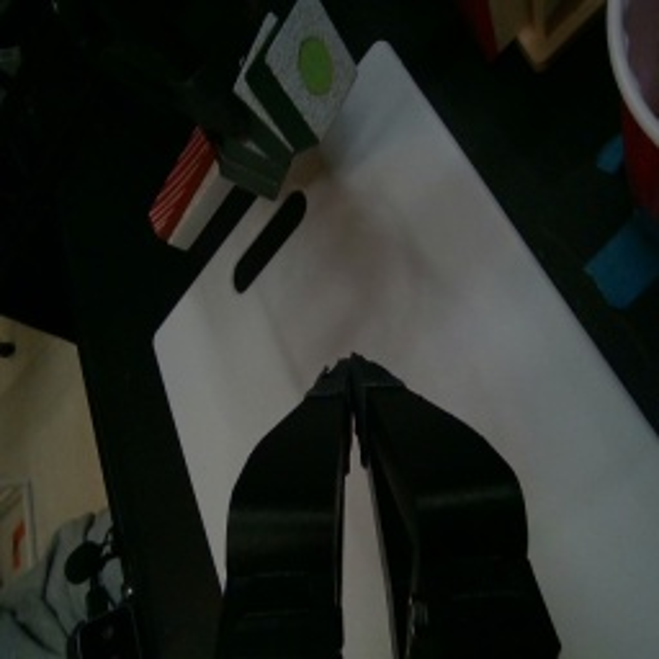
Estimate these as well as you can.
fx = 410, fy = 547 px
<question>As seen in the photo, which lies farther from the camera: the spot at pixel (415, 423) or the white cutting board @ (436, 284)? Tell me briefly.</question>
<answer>The white cutting board @ (436, 284) lies farther out.</answer>
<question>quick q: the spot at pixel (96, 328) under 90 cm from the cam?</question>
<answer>Yep</answer>
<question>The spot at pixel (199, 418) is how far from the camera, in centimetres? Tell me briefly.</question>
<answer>The depth is 33.4 cm.</answer>
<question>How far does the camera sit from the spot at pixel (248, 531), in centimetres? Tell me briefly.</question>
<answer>About 7.1 cm from the camera.</answer>
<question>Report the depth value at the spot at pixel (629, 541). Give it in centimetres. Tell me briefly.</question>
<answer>About 18.1 cm.</answer>
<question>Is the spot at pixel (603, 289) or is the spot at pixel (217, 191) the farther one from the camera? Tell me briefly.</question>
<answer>The spot at pixel (217, 191).</answer>
